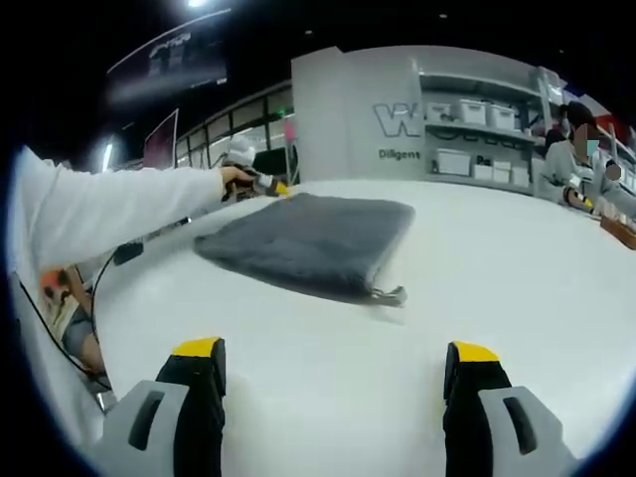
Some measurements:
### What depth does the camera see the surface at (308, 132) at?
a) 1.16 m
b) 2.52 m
b

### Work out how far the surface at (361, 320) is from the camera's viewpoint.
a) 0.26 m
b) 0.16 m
b

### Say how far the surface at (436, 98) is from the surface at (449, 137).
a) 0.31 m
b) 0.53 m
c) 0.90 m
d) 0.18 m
b

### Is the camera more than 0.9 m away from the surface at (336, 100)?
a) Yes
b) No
a

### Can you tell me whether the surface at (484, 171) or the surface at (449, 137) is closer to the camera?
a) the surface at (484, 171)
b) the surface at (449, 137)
a

